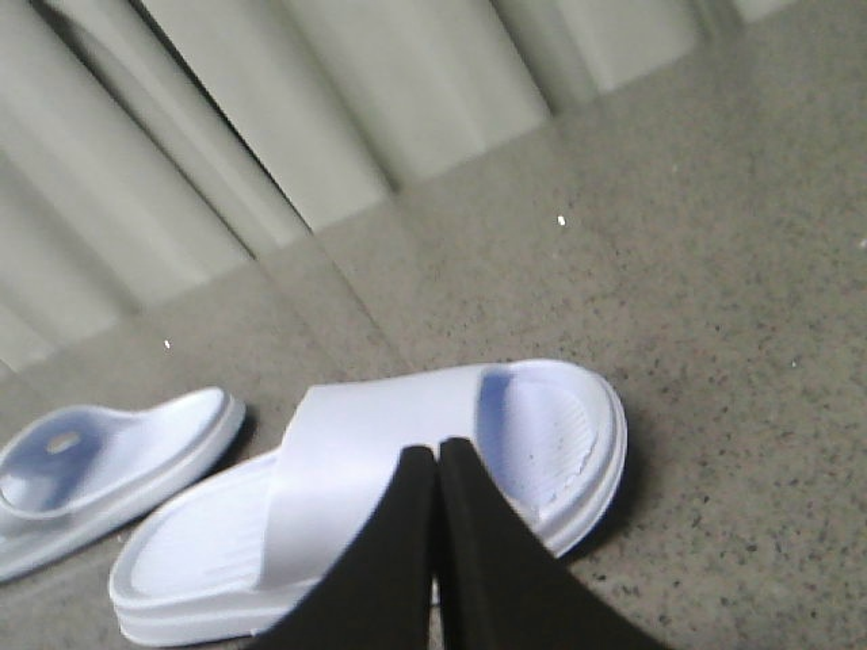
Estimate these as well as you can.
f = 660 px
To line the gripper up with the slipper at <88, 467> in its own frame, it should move 21cm to the left and 16cm down.
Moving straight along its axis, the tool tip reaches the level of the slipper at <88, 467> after 25cm.
